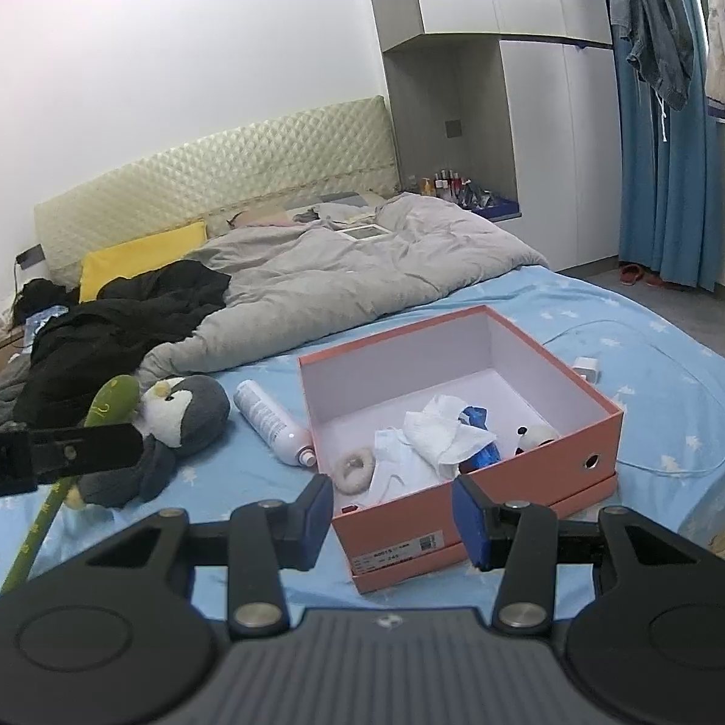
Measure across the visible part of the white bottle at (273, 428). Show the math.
True size ≈ 5.8 cm
Edges: (262, 440), (289, 413)
Size in the image = √((289 - 262)² + (440 - 413)²) = 38 px
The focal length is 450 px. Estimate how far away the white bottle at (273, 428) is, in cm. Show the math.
Depth = focal length × true size / size in the image = 450 × 5.8 / 38 = 68.7 cm
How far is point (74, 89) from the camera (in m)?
1.424
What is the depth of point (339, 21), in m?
1.721
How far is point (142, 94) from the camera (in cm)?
158.4
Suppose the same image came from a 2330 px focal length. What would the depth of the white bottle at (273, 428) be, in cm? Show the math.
Depth = focal length × true size / size in the image = 2330 × 5.8 / 38 = 355.6 cm
